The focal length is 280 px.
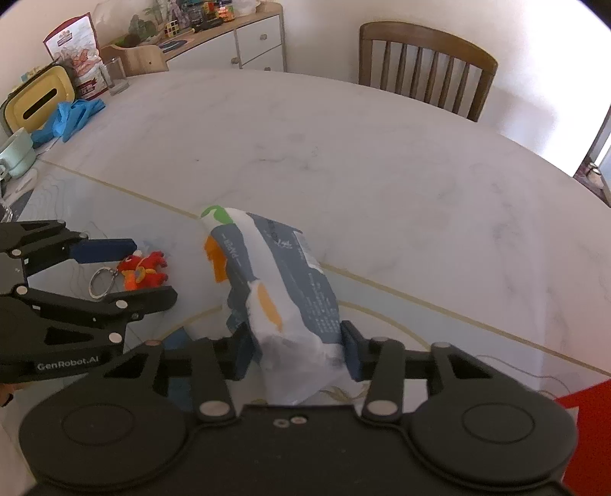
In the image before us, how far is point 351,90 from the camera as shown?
0.343 meters

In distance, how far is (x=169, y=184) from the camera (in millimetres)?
255

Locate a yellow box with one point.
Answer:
(38, 99)

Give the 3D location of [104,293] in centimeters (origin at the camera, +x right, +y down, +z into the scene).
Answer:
(-15.8, 2.7, 19.0)

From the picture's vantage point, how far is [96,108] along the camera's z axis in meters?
0.397

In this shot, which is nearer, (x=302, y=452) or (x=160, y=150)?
(x=302, y=452)

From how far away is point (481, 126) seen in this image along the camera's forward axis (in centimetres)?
30.2

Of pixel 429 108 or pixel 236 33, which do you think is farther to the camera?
pixel 236 33

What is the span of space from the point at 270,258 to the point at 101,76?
2.279 feet

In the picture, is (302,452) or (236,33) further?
(236,33)

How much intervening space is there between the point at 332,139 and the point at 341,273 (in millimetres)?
160

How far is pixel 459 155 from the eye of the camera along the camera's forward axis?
26.4cm

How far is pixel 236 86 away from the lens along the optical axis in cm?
37.1

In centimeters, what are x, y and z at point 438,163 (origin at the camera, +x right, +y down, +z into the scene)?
(14.3, -9.9, 25.6)

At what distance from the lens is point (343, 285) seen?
19.0cm

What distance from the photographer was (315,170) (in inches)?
9.95

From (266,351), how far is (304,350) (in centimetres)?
1.4

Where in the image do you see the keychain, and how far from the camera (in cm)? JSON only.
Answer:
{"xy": [143, 269], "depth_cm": 18.1}

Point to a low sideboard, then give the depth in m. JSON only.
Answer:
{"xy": [228, 34], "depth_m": 0.611}

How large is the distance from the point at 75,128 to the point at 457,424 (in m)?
0.626
